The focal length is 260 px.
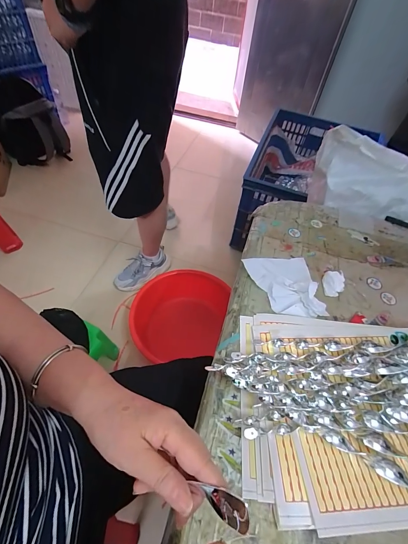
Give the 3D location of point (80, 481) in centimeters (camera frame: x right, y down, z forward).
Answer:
(-13.6, 23.1, 28.8)

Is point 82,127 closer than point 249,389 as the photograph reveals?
No

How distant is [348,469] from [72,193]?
66.43 inches

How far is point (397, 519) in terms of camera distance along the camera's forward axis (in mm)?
271

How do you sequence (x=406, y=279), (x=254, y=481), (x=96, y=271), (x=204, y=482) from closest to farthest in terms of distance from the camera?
1. (x=204, y=482)
2. (x=254, y=481)
3. (x=406, y=279)
4. (x=96, y=271)

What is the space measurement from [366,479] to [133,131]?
76.5cm

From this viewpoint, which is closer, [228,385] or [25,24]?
[228,385]

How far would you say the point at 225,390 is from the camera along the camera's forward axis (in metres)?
0.349

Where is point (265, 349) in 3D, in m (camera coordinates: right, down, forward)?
(0.088, 0.110, 0.373)

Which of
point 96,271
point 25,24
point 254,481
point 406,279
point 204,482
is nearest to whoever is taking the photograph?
point 204,482

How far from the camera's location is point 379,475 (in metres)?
0.294

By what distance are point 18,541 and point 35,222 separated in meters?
1.504

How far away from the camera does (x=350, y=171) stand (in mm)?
618

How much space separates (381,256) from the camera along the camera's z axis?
53.4cm

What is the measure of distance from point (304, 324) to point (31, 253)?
4.563ft

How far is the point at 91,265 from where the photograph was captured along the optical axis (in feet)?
4.300

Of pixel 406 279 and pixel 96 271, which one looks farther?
pixel 96 271

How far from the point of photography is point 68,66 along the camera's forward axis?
6.313 ft

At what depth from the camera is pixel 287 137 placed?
173.0 cm

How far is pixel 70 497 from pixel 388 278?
588 millimetres

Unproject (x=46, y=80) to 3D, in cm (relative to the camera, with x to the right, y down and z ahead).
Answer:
(-109.1, -132.7, 180.1)

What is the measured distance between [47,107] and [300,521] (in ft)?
6.876

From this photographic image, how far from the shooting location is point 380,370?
0.347 meters
